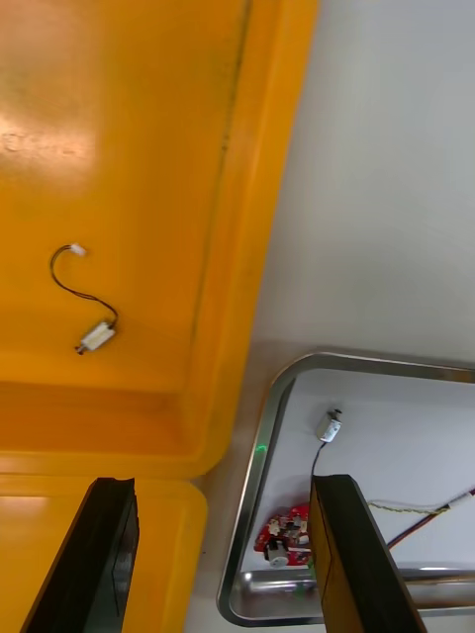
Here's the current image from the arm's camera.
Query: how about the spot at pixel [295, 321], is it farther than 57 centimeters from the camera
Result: no
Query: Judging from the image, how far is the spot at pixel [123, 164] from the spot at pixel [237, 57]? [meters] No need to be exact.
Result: around 0.09 meters
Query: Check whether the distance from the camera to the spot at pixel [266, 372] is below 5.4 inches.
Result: no
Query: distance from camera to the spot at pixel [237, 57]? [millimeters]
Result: around 228 millimeters
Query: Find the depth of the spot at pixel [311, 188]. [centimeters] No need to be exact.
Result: around 26 centimeters
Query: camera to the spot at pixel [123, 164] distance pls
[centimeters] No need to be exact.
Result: around 23 centimeters
